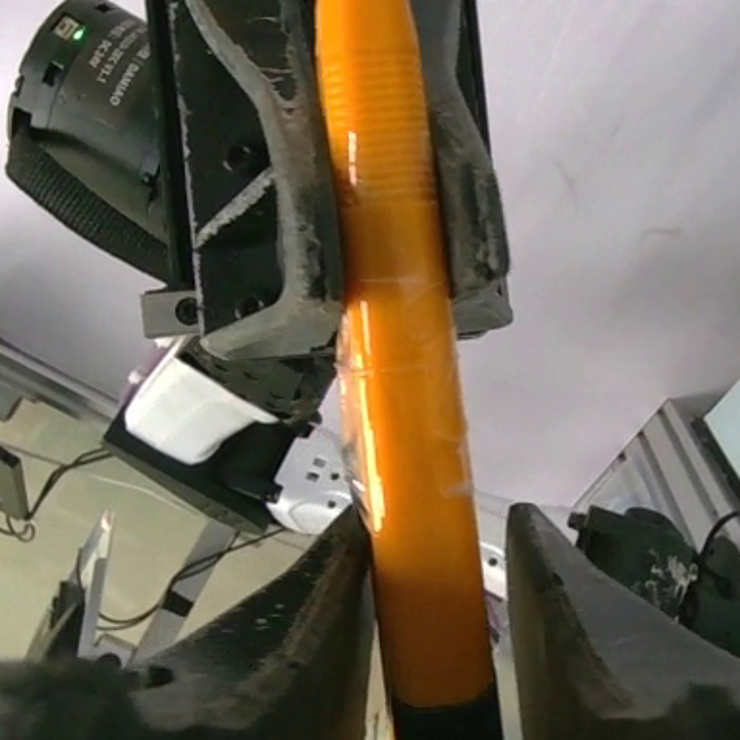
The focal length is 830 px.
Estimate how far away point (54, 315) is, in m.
0.755
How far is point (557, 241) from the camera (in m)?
0.734
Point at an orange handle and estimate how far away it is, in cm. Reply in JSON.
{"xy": [399, 369], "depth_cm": 10.5}
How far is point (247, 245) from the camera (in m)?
0.163
